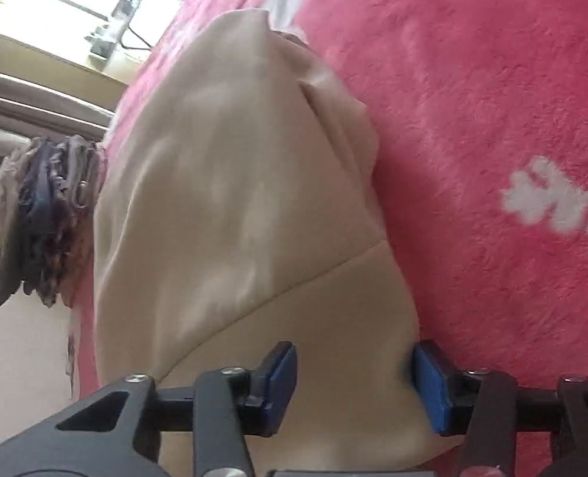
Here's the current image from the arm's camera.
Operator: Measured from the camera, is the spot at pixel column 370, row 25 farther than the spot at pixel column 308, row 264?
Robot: yes
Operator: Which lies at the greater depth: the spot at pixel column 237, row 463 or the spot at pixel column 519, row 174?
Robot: spot at pixel column 519, row 174
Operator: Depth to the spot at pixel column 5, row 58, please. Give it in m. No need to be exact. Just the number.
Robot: 1.41
